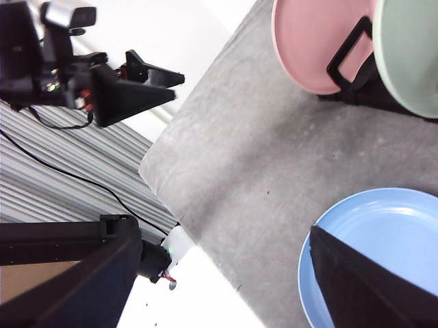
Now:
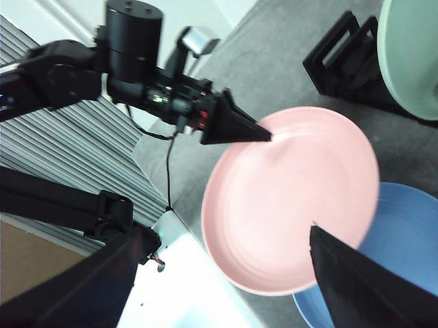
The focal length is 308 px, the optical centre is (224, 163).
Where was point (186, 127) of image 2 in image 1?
moved
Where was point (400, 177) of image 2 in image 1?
[409, 180]
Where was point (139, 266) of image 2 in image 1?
[151, 284]
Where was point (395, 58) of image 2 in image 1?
[391, 59]
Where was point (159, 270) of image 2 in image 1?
[171, 288]
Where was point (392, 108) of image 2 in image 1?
[396, 108]
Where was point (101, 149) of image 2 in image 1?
[111, 165]
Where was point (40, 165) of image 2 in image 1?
[53, 186]
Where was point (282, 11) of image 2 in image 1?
hidden
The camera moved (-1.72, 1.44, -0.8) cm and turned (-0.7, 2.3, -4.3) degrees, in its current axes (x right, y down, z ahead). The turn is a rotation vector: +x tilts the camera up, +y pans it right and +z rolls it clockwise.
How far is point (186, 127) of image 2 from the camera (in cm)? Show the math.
In image 1: it moved, so can't triangulate
Estimated depth ≈ 36.3 cm
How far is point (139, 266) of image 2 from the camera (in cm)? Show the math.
In image 1: (151, 284)
Lens distortion: small
Without the rotation = (151, 284) rotated by (0.7, -2.3, 4.3) degrees = (129, 275)
Disparity in x = 129 - 139 = -10 px
Pixels from centre = 129 - 224 = -95 px
Depth = (focal length * move right - pixels from centre * move ahead) / disparity = (308 * (-1.72) - (-95) * (-0.8)) / (-10) = (-529.76 - 76) / (-10) = -605.76 / (-10) = 60.6 cm
